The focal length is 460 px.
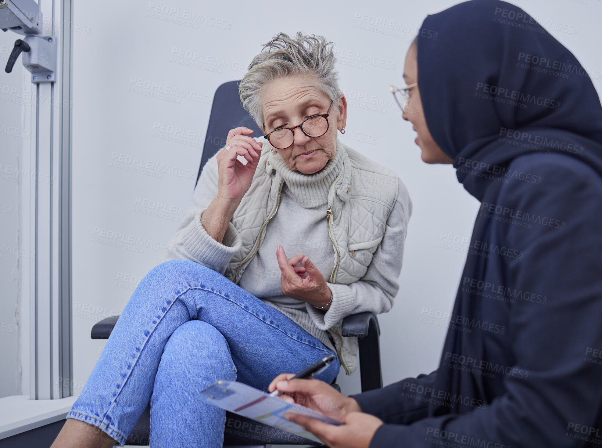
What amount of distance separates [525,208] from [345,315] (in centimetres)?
75

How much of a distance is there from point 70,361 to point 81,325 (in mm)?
357

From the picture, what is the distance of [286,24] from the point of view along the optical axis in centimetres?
187

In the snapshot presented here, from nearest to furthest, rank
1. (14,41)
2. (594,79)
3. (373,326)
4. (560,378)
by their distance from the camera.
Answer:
(560,378)
(373,326)
(594,79)
(14,41)

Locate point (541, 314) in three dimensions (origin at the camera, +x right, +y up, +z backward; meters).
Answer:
(0.25, -0.09, -0.47)

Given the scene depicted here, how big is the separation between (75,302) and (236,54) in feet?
4.33

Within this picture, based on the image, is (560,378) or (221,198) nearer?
(560,378)

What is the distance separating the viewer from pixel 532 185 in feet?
1.62

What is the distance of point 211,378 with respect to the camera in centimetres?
89

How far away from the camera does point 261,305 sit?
113cm

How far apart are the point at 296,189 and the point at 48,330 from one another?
1.17 m

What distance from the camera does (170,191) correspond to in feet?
6.53

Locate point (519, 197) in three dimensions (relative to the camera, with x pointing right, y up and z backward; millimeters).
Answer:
(241, 29, -503)

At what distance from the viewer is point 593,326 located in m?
0.46

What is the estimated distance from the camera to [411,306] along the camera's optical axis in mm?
1807

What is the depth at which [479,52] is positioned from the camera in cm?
56

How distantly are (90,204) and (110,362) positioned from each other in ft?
4.43

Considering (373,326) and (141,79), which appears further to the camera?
(141,79)

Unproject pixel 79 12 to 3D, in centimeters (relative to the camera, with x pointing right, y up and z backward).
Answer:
(-100, 95, -205)

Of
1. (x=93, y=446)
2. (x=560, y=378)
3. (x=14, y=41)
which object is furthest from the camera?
(x=14, y=41)

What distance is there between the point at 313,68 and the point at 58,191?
1.13 meters

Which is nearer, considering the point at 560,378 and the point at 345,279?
the point at 560,378

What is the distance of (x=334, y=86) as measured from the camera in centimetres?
131
